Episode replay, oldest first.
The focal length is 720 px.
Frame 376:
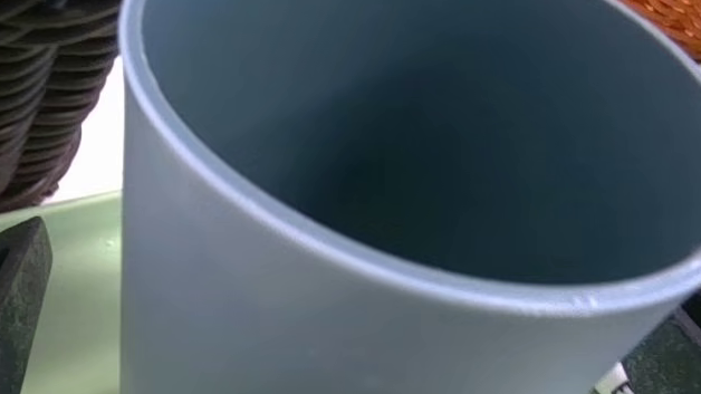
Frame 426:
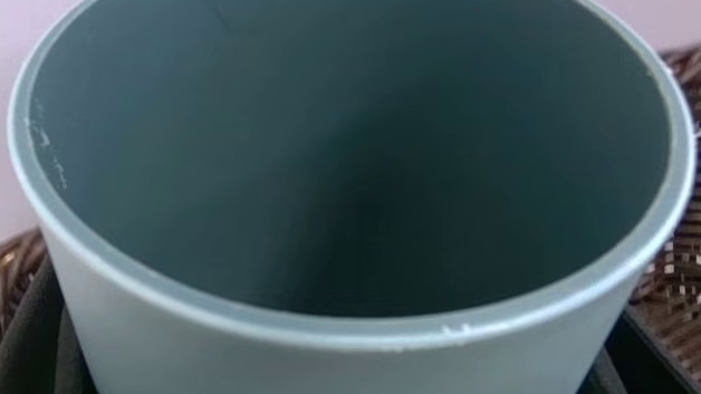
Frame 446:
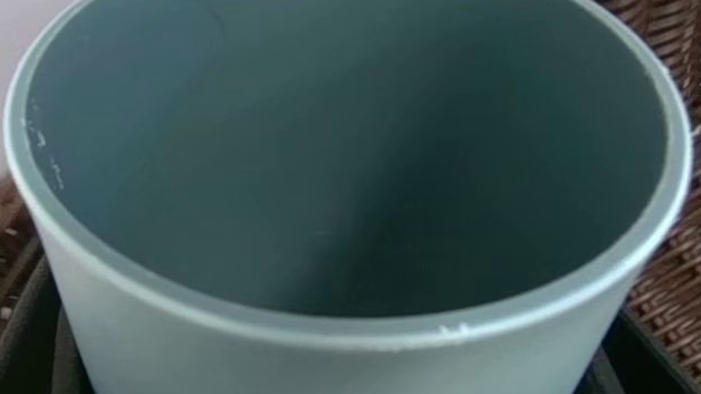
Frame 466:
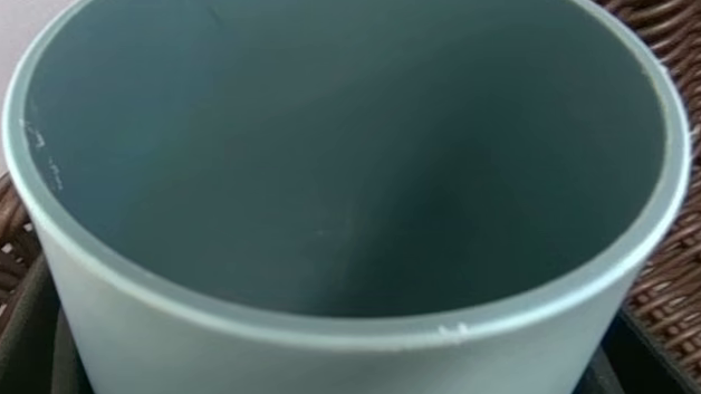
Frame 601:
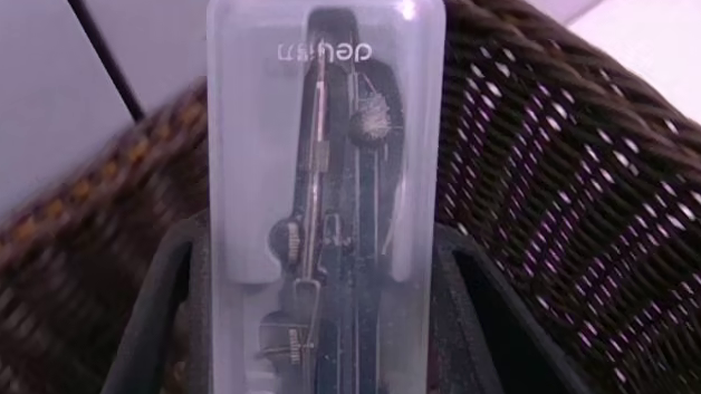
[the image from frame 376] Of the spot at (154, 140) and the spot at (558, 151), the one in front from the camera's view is the spot at (154, 140).
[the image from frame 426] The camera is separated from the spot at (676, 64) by 9.9 inches.
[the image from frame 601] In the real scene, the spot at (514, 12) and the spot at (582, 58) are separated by 1.0 inches, point to point.
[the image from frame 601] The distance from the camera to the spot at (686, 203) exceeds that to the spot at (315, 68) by 2.8 inches.
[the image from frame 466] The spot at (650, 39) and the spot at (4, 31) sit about 6.0 inches from each other.
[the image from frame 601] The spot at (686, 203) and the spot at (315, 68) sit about 4.9 inches from each other.
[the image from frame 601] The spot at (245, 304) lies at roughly 5.8 inches from the camera.
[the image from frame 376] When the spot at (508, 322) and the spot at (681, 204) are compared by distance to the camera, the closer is the spot at (508, 322).
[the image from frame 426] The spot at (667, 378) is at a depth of 4.0 inches.
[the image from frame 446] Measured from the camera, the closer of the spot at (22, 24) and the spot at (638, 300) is the spot at (22, 24).
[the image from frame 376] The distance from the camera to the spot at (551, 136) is 4.3 inches.
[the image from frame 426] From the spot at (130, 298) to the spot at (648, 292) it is 10.8 inches.
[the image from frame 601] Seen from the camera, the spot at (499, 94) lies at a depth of 9.8 inches.
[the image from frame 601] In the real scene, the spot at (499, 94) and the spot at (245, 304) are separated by 5.4 inches, point to point.
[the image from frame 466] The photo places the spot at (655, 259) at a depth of 8.5 inches.
